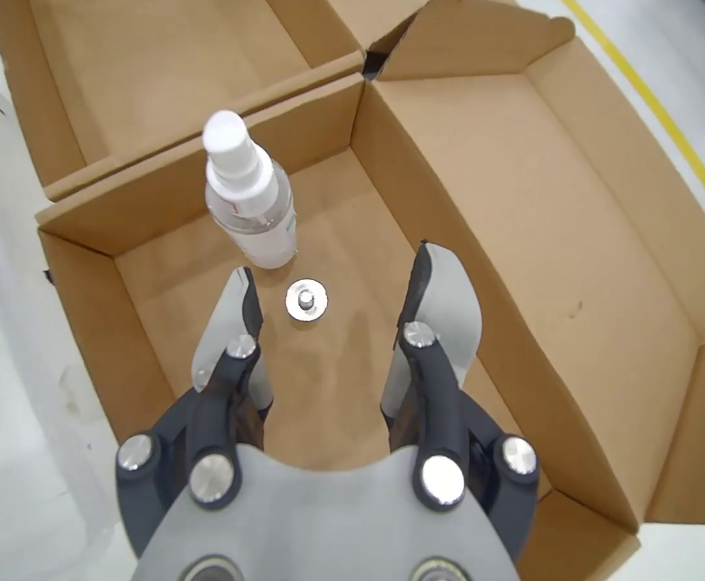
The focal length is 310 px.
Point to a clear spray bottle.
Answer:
[251,199]

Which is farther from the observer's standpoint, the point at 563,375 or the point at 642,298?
the point at 642,298

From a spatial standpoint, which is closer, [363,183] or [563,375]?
[563,375]

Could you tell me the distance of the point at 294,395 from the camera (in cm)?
21.6

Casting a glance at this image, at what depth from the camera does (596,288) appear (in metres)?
0.21

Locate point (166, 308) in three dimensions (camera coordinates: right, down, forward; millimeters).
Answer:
(-133, 13, 213)

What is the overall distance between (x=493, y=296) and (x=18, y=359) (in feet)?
1.06

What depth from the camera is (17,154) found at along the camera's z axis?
21.0 cm

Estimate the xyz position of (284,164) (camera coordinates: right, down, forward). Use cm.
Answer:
(-5.2, -9.4, 22.0)

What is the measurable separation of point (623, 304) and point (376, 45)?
253 millimetres

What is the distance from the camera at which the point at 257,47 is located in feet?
0.80

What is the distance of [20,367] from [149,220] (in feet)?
0.46

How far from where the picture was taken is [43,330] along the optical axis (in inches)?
7.96

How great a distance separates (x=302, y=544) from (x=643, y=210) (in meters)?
0.37

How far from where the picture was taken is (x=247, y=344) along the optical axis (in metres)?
0.09

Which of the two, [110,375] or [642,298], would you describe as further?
[642,298]

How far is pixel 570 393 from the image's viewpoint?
0.561 feet

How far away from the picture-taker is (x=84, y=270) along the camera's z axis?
0.572ft
